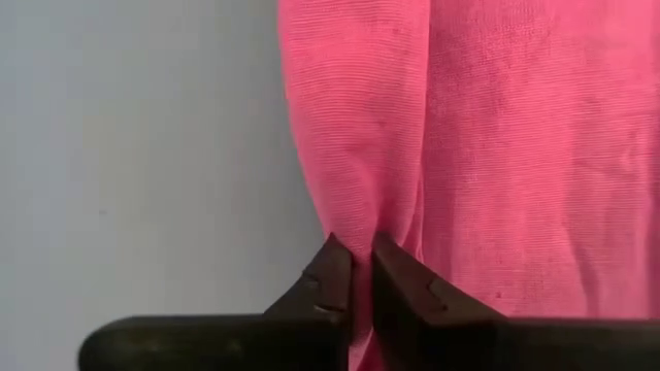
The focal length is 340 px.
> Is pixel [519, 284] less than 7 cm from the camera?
no
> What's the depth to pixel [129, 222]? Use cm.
about 12 cm
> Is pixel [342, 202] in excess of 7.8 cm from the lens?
yes
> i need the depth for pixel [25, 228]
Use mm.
about 130 mm
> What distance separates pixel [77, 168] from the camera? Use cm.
about 12 cm
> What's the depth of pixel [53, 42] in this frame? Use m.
about 0.12 m
